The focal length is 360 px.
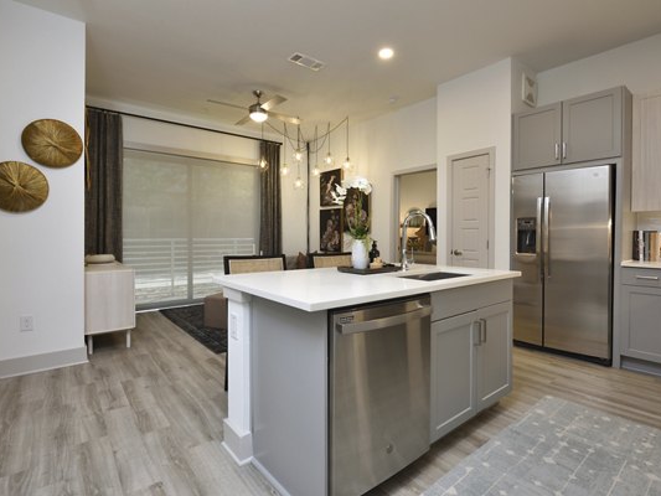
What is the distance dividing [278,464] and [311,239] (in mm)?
5595

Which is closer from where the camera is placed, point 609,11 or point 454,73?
point 609,11

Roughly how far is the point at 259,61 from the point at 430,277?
3.10 metres

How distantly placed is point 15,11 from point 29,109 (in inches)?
31.1

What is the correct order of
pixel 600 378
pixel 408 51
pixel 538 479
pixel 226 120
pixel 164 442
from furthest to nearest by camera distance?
pixel 226 120, pixel 408 51, pixel 600 378, pixel 164 442, pixel 538 479

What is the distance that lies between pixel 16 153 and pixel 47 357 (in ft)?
5.66

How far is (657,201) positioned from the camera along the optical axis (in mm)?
3052

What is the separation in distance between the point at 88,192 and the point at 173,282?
5.69 ft

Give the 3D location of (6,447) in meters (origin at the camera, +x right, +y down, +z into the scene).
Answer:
(-1.76, 1.08, 2.02)

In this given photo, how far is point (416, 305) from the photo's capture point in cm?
166

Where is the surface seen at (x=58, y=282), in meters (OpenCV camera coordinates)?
(-2.36, 0.30, 3.22)

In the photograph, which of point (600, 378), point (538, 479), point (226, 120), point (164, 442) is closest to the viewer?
point (538, 479)

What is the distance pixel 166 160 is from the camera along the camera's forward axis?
5710mm

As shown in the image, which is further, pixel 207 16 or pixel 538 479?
pixel 207 16

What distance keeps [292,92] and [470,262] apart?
3149mm

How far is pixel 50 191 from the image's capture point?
3.17m

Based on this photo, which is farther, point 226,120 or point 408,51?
point 226,120

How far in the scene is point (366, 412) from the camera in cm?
150

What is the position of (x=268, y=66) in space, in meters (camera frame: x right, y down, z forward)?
(-0.69, -2.03, 4.04)

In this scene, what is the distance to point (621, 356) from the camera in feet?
10.1

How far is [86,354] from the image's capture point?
334cm

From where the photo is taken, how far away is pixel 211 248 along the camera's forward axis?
6.15 meters

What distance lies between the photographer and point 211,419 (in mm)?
2296
